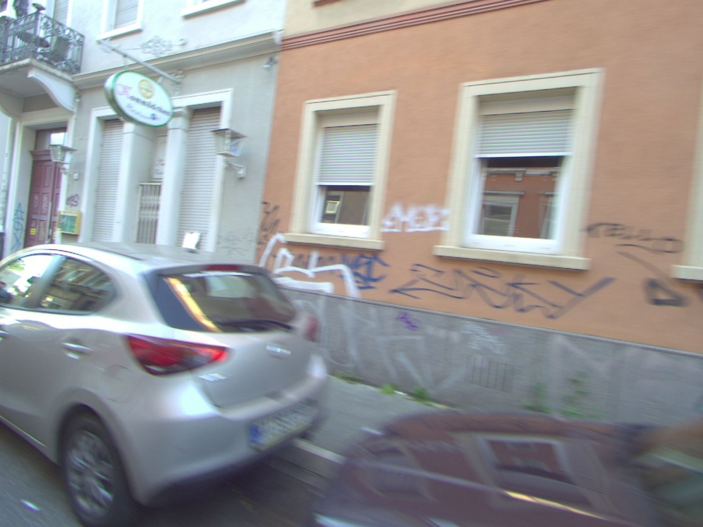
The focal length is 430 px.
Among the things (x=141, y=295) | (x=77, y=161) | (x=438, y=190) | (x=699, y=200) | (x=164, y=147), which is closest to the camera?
(x=141, y=295)

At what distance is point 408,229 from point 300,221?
5.45ft

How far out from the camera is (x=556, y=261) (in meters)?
4.56

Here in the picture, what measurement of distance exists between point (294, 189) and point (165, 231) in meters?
2.82

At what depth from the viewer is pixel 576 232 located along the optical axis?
456 centimetres

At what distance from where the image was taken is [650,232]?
429 cm

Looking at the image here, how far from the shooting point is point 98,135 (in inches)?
348

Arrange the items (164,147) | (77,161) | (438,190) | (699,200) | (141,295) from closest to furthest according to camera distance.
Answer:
(141,295) → (699,200) → (438,190) → (164,147) → (77,161)

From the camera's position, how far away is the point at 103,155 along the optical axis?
8837 millimetres

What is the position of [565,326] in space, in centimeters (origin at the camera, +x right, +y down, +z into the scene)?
(218, 63, 455)

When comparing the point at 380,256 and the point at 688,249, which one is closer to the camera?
the point at 688,249

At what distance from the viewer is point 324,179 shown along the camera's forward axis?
20.5ft

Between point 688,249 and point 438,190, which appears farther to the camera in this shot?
point 438,190

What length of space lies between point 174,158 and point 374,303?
4.62 metres

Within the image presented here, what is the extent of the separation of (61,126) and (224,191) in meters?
5.84

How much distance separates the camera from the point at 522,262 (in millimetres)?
4705

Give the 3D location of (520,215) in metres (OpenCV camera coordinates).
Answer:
(3.50, -0.96, 9.26)

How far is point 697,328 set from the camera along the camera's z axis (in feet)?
13.3

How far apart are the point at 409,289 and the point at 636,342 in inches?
91.1

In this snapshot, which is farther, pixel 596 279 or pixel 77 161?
pixel 77 161

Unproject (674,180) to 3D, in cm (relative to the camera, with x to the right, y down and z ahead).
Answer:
(301, -74, 424)

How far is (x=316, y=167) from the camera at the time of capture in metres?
6.38

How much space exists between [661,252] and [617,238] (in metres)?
0.37
